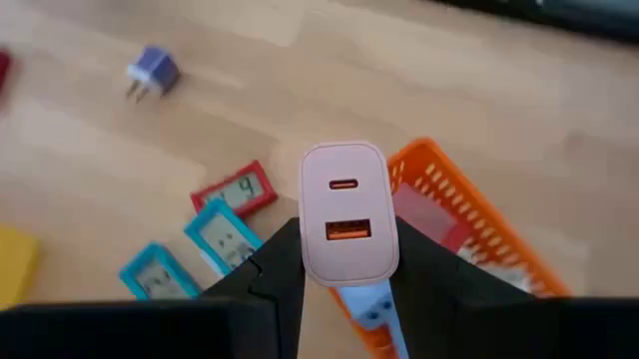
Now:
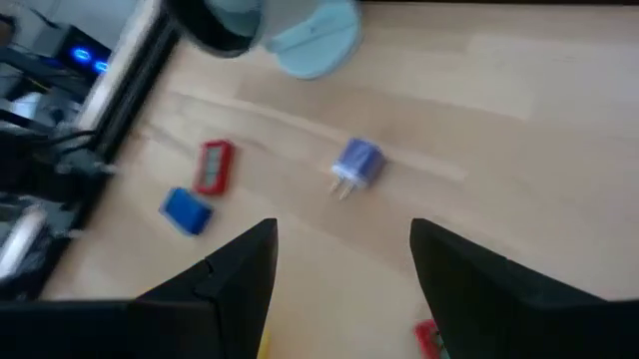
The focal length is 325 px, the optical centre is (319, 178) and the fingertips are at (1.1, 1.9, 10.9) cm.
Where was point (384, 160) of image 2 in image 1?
[179, 73]
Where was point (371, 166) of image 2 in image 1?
[166, 73]
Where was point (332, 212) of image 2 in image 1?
[125, 116]
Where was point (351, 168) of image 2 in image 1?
[145, 70]
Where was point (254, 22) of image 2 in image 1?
out of view
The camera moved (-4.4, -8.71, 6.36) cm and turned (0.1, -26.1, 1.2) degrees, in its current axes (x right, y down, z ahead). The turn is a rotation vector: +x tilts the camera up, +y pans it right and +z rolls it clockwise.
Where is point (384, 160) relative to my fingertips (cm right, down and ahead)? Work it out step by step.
Match in image 1: (179, 73)
Lens distortion: small
Corrected for the turn = (179, 73) rotated by (-0.1, 26.1, -1.2) degrees = (333, 83)
Parallax in y = 83 - 160 = -77 px
Pixels from centre = 83 - 178 = -95 px
Depth = (focal length × move down - pixels from centre × move ahead) / parallax = (325 × (-8.71) - (-95) × 6.36) / (-77) = (-2830.75 - (-604.2)) / (-77) = -2226.55 / (-77) = 28.9 cm
Right of the camera = (x - centre x) × depth / focal length = (384 - 319) × 28.9 / 325 = 5.8 cm
Down from the camera = (y - centre y) × depth / focal length = (160 - 178) × 28.9 / 325 = -1.6 cm
Offset = (right, down, depth) - fingertips = (5.8, -1.6, 28.9) - (1.1, 1.9, 10.9) = (4.7, -3.5, 18.0) cm
Would the fingertips close on that exact spot? no
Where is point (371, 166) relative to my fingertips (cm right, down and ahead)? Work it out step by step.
Match in image 1: (166, 73)
Lens distortion: small
Corrected for the turn = (166, 73) rotated by (-0.1, 26.1, -1.2) degrees = (322, 85)
Parallax in y = 85 - 166 = -81 px
Pixels from centre = 85 - 178 = -93 px
Depth = (focal length × move down - pixels from centre × move ahead) / parallax = (325 × (-8.71) - (-93) × 6.36) / (-81) = (-2830.75 - (-591.48)) / (-81) = -2239.27 / (-81) = 27.6 cm
Right of the camera = (x - centre x) × depth / focal length = (371 - 319) × 27.6 / 325 = 4.4 cm
Down from the camera = (y - centre y) × depth / focal length = (166 - 178) × 27.6 / 325 = -1.0 cm
Offset = (right, down, depth) - fingertips = (4.4, -1.0, 27.6) - (1.1, 1.9, 10.9) = (3.3, -2.9, 16.7) cm
Would the fingertips close on that exact spot? no
